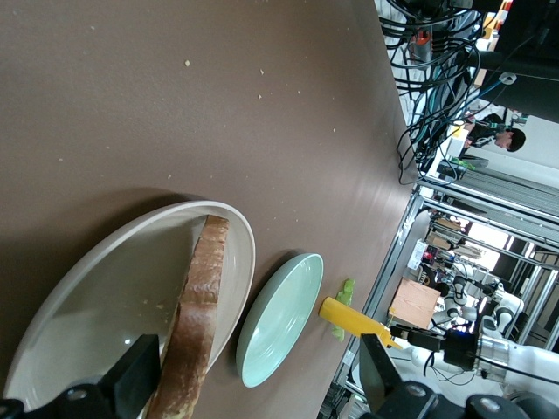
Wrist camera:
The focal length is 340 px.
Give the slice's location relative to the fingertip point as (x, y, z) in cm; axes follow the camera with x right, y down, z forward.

(-3.4, 0.2, -0.5)

